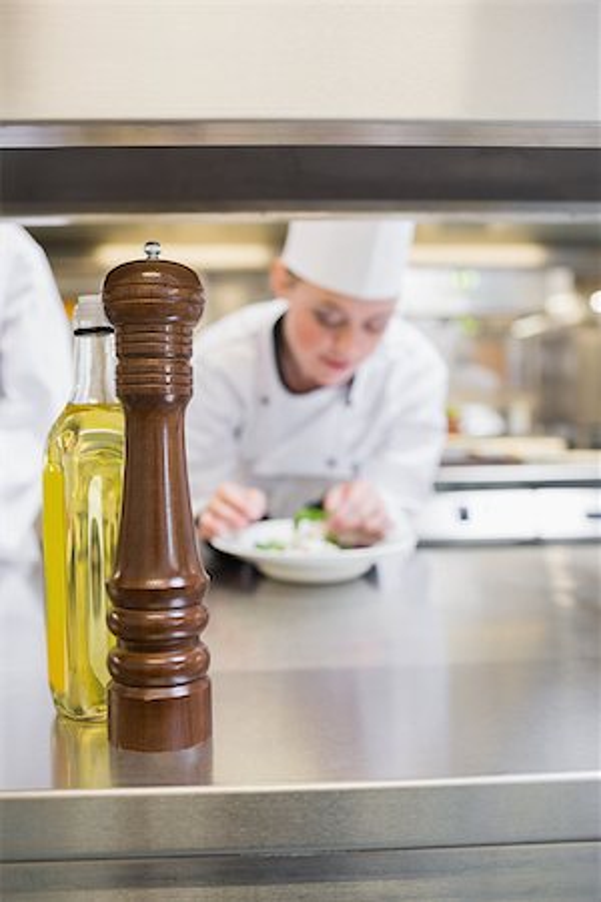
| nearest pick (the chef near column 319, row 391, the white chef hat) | the white chef hat |
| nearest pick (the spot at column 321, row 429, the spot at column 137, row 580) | the spot at column 137, row 580 |
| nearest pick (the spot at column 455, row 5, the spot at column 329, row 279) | the spot at column 455, row 5 |
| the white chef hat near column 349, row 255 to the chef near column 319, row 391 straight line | 0.36 m |
